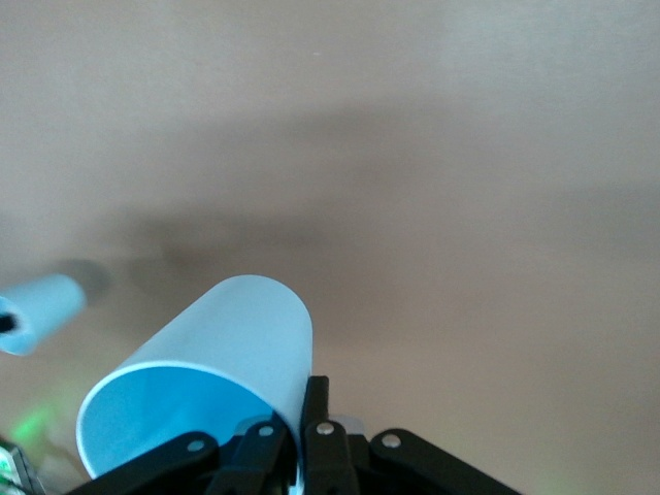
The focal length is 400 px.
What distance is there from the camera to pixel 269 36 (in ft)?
1.29

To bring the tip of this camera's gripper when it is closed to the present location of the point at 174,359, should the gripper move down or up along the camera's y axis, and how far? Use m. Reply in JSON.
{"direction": "up", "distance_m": 0.028}

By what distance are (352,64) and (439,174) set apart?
0.461 ft

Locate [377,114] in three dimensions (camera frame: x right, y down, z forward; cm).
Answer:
(4.6, -13.5, 40.2)

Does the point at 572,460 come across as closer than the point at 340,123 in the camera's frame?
No

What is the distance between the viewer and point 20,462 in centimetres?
71.6

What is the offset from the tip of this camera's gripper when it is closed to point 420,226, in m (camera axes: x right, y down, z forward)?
(0.107, -0.085, 0.276)

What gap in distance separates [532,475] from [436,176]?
0.45m

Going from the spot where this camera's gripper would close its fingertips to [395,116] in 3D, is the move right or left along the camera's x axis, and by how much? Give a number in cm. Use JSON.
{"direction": "right", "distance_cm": 7.4}

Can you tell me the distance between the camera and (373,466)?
10.8 cm

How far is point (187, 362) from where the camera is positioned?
0.375 feet

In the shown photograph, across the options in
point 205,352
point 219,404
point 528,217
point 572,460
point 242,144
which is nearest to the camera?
point 205,352

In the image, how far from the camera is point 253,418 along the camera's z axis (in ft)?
0.57

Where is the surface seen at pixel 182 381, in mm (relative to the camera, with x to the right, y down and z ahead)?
(-65, 57, 171)

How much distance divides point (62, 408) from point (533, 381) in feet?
2.58

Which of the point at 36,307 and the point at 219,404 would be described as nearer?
the point at 219,404

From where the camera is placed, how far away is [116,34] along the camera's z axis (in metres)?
0.43

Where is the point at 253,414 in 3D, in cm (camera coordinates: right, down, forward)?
(-3.5, 7.4, 17.7)

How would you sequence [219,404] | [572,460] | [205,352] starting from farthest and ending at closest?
[572,460]
[219,404]
[205,352]

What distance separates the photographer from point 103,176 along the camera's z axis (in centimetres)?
50.0

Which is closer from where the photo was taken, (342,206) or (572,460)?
(342,206)

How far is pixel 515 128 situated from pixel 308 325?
0.31 meters

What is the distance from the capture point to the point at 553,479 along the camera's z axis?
54.3 centimetres

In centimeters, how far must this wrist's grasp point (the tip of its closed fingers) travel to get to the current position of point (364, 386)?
40.9

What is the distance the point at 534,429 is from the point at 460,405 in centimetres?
9.9

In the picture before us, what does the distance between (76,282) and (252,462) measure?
603 millimetres

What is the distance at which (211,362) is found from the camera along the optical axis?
11.6 cm
